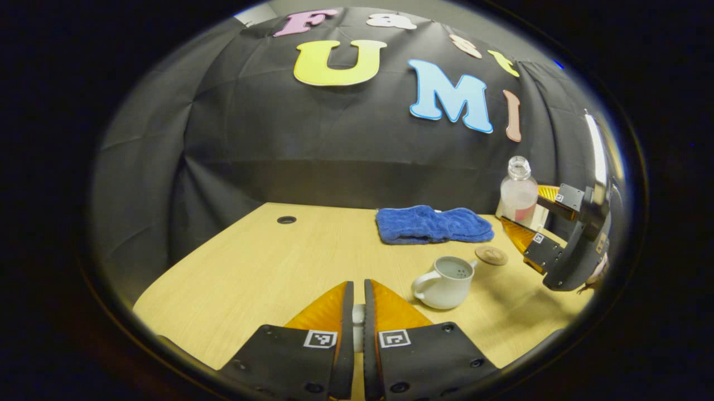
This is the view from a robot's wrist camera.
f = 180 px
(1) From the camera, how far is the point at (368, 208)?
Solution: 0.654 m
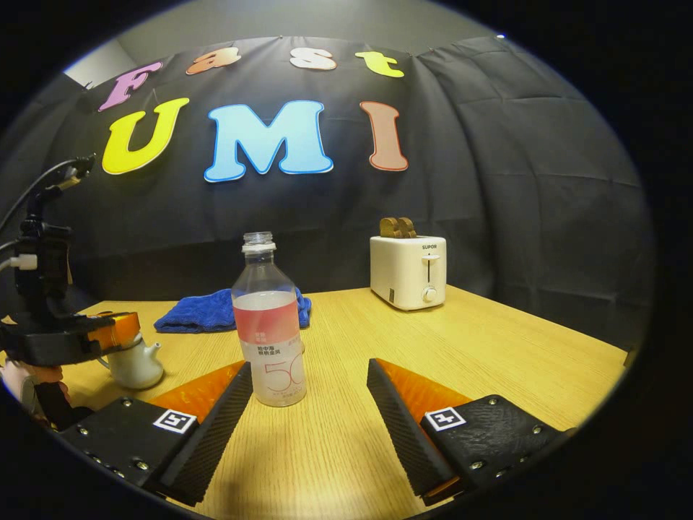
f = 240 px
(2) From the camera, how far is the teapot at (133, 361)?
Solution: 0.155 m
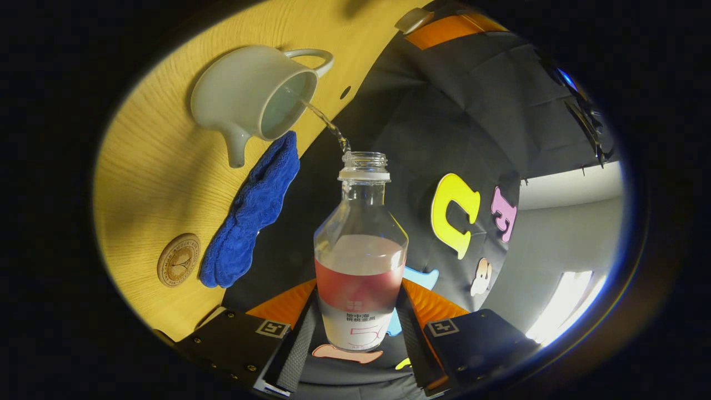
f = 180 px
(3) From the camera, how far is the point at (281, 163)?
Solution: 0.267 m
